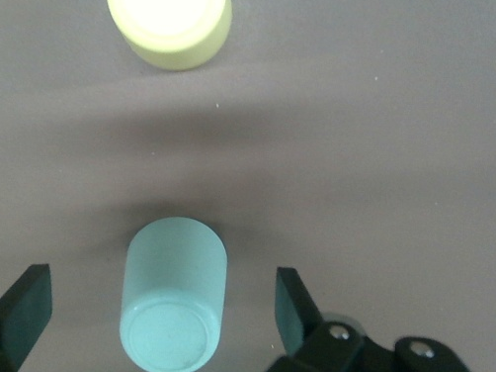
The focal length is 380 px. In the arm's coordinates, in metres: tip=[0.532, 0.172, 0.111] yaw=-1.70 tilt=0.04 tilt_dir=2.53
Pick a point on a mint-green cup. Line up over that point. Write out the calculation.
Mint-green cup: pixel (175, 276)
Where the gripper would land: (179, 194)
Error right in the image ≈ 0.001 m
Error up in the image ≈ -0.027 m
Image right, in the arm's axes = (cos(yaw), sin(yaw)) = (cos(-1.70), sin(-1.70)) = (-0.129, -0.992)
Image up, in the arm's axes = (-sin(yaw), cos(yaw)) = (0.992, -0.129)
Move = error right · image right + error up · image up = 0.001 · (-0.129, -0.992) + (-0.027) · (0.992, -0.129) = (-0.027, 0.002) m
New position = tip + move = (0.532, 0.172) + (-0.027, 0.002) = (0.505, 0.174) m
Distance to move = √((-0.027)² + 0.002²) = 0.027 m
Lined up to begin with (within 0.02 m)? 0.027 ≥ 0.02, so no
